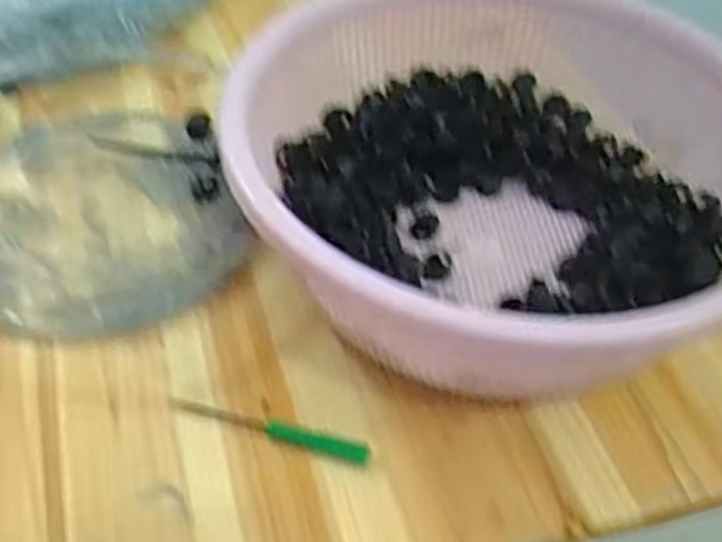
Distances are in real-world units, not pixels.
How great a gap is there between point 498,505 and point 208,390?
148 mm

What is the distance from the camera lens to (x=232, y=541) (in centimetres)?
35.2

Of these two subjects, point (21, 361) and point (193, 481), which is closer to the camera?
point (193, 481)

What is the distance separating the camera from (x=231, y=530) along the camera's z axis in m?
0.355

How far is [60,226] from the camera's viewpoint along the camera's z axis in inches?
18.62

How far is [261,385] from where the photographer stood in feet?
1.331

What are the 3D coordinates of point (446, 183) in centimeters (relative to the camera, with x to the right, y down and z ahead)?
(5.3, -5.4, 50.6)

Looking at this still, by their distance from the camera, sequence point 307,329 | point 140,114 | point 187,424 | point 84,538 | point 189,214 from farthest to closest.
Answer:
point 140,114 → point 189,214 → point 307,329 → point 187,424 → point 84,538

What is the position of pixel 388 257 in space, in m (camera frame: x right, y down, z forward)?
(0.015, -0.007, 0.444)

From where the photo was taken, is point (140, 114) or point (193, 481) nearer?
point (193, 481)

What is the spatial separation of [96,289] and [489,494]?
0.228 meters

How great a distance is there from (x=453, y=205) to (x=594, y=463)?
0.600 feet

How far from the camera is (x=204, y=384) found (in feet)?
1.330

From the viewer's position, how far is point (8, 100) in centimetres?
55.7

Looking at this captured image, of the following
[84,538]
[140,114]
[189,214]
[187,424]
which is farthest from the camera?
[140,114]

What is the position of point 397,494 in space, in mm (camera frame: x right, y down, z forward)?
(16, 101, 372)

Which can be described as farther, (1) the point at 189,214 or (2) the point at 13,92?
(2) the point at 13,92

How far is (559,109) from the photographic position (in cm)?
52.8

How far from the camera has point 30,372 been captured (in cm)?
40.6

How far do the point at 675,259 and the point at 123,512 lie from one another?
29.9cm

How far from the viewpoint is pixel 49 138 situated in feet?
1.731

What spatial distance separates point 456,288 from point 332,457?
115 mm

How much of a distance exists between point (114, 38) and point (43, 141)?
0.337 ft
